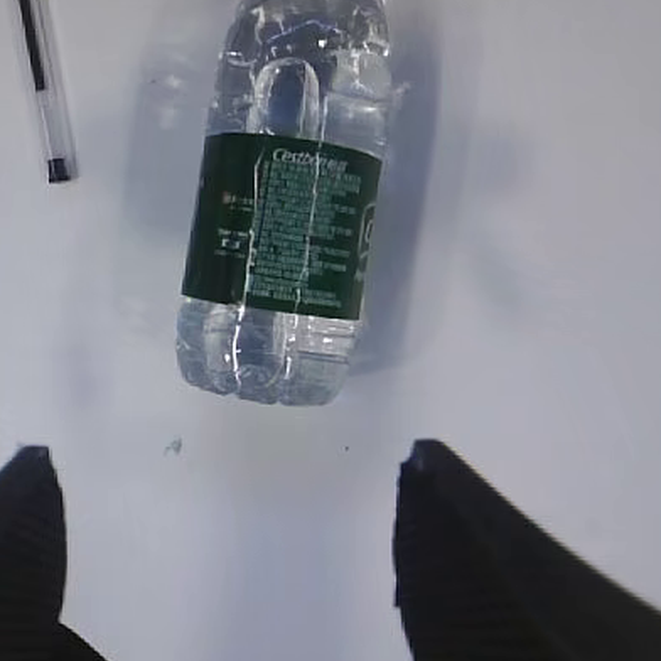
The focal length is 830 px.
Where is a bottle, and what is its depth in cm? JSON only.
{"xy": [279, 257], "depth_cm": 25.3}
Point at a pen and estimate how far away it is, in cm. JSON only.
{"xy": [61, 166], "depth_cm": 32.7}
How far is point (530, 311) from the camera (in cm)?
29.3
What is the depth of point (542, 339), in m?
0.292
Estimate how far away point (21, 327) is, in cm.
33.6
